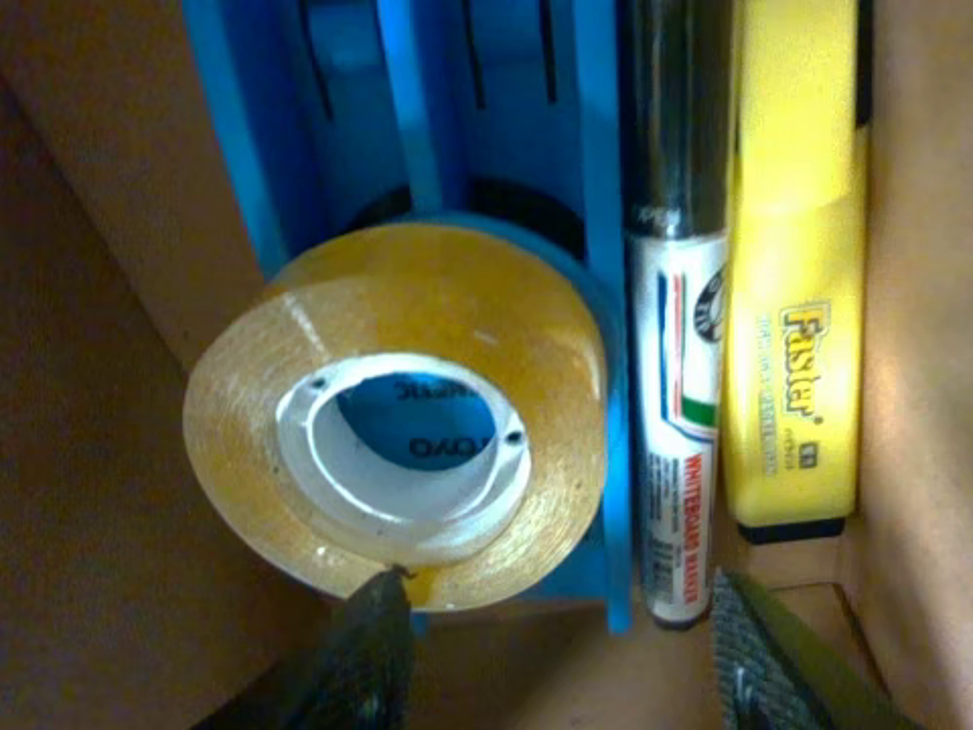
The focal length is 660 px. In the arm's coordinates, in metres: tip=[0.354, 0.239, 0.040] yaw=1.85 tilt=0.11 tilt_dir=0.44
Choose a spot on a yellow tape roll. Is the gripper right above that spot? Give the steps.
Yellow tape roll: at (406, 295)
Where the gripper would land: (564, 575)
Gap right in the image ≈ -0.019 m
Gap up in the image ≈ 0.046 m
Image right, in the arm's axes = (cos(yaw), sin(yaw)) = (cos(1.85), sin(1.85)) = (-0.276, 0.961)
Image up, in the arm's axes = (-sin(yaw), cos(yaw)) = (-0.961, -0.276)
Move = gap right * image right + gap up * image up = -0.019 * (-0.276, 0.961) + 0.046 * (-0.961, -0.276) = (-0.039, -0.031) m
Target = tip + move = (0.354, 0.239) + (-0.039, -0.031) = (0.315, 0.208) m
Distance to move = sqrt((-0.039)^2 + (-0.031)^2) = 0.050 m
Lined up (within 0.02 m)? 0.050 >= 0.02, so no
